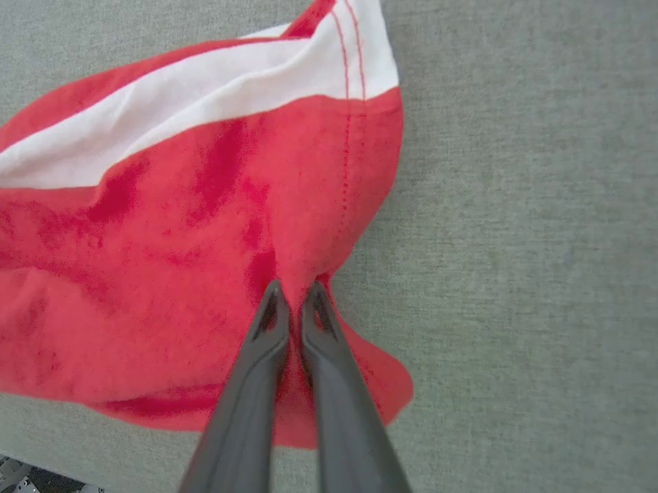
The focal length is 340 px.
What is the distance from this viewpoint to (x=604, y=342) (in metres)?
0.113

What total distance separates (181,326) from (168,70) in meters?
0.096

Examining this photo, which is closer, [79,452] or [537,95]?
[537,95]

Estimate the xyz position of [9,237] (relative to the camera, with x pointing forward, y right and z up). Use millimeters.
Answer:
(142, -151, 4)

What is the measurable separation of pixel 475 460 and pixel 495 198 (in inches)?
3.55

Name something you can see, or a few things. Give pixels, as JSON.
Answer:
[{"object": "hem", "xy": [348, 178]}]

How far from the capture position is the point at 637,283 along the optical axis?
111 millimetres

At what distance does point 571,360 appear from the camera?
11.5 centimetres

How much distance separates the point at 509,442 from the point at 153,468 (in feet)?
0.513

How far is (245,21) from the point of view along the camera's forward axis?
135 millimetres

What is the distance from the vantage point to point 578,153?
0.114 m

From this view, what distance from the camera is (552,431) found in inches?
4.57

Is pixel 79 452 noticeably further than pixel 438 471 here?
Yes

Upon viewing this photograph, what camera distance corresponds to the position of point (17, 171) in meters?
0.135

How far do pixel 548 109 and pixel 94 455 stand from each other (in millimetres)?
254

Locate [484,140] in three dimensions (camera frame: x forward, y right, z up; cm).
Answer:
(11.9, 5.2, 3.6)

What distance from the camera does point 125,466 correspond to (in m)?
0.159
